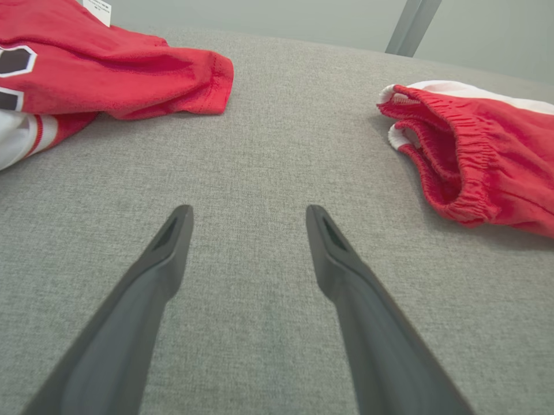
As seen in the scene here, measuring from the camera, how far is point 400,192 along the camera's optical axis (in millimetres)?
202

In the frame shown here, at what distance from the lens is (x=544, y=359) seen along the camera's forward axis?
158mm

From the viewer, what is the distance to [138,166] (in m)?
0.17

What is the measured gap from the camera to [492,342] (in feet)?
0.51

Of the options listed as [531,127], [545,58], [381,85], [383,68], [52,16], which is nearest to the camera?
[52,16]

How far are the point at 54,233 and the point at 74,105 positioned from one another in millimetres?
79

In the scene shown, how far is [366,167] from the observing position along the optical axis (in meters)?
0.21

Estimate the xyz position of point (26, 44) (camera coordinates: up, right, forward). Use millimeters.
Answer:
(104, -159, 151)

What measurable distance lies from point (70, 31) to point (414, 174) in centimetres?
26.2

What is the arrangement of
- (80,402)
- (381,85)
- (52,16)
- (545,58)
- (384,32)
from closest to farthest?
(80,402)
(52,16)
(381,85)
(384,32)
(545,58)

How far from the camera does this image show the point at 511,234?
0.20 m

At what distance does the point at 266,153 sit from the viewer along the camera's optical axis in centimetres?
20.2

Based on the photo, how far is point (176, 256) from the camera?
81 millimetres

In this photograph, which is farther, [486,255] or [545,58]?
[545,58]

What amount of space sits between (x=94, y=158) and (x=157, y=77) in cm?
7.4

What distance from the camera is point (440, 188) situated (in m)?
0.20

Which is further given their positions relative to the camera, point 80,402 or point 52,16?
point 52,16

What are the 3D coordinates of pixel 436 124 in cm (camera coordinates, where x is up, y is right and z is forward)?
(5.9, 11.1, 20.7)

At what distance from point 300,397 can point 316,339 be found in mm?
25

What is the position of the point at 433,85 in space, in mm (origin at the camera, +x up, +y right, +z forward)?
(101, 127, 241)

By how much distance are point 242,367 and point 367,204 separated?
0.12 metres

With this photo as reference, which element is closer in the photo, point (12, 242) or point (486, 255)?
point (12, 242)

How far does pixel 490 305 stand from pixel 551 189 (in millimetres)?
74
